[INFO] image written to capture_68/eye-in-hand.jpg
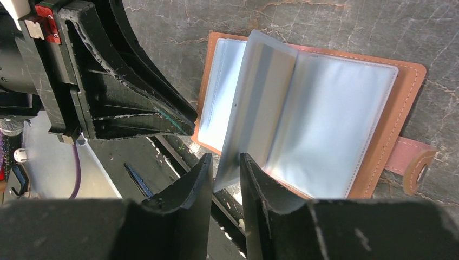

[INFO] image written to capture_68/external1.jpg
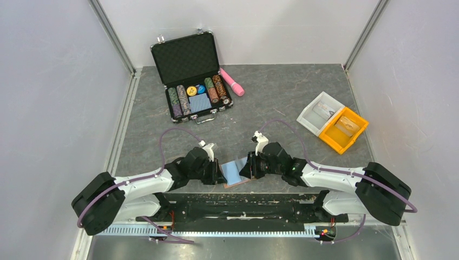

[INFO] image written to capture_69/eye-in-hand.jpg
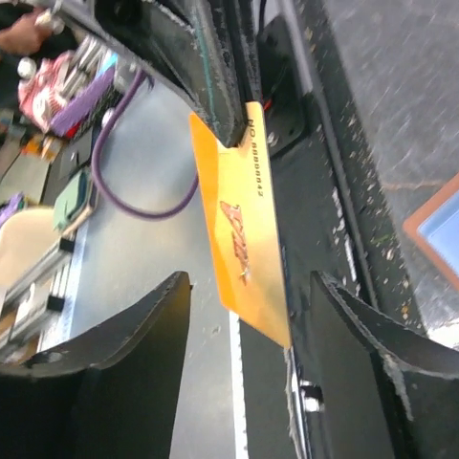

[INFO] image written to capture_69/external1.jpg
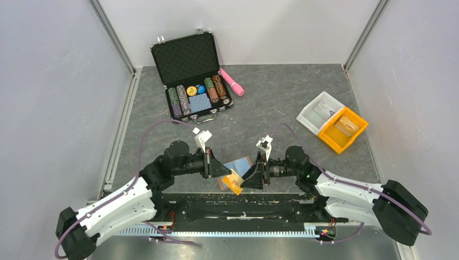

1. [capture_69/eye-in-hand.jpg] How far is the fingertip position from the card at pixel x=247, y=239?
1.4 cm
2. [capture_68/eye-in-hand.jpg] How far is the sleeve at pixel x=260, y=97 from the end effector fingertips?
4.3 cm
